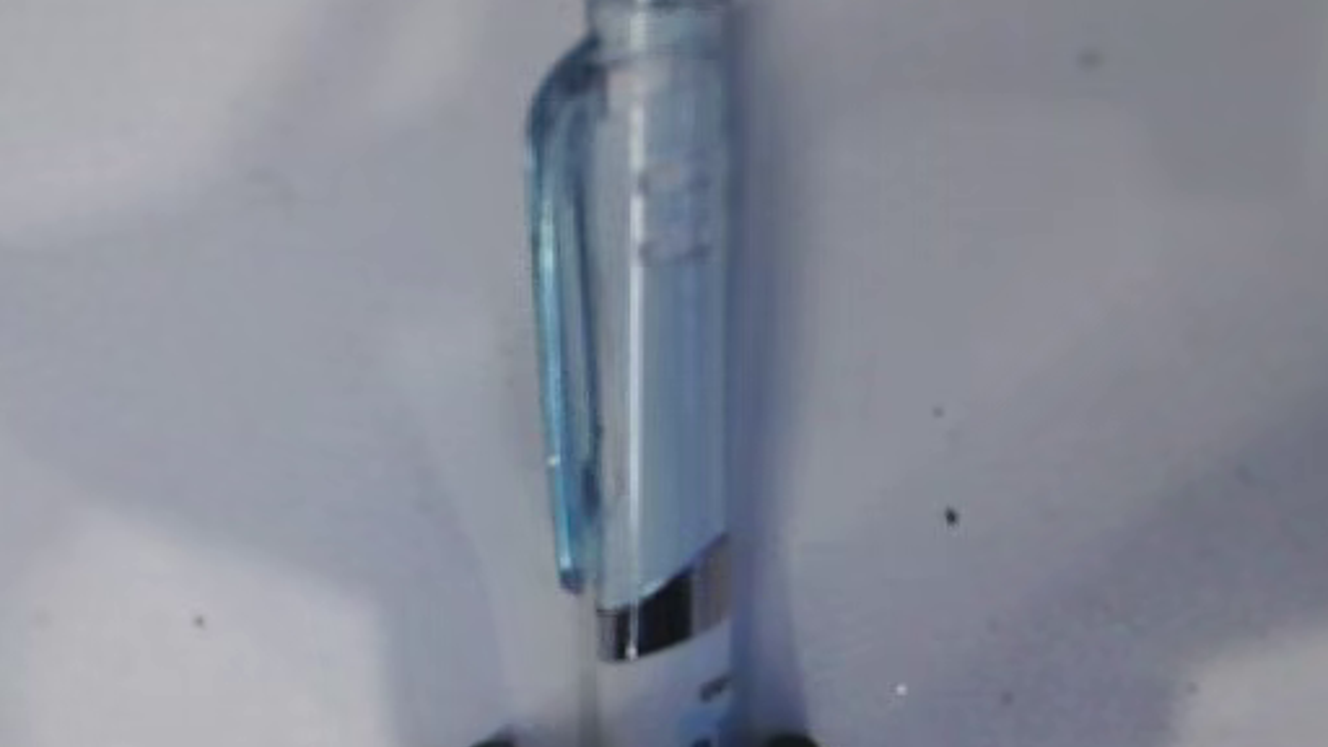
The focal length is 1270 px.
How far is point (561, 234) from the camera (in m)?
0.097
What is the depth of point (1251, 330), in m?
0.103
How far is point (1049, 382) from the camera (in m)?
0.106
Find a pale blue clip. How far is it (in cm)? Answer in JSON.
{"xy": [564, 325], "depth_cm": 10.0}
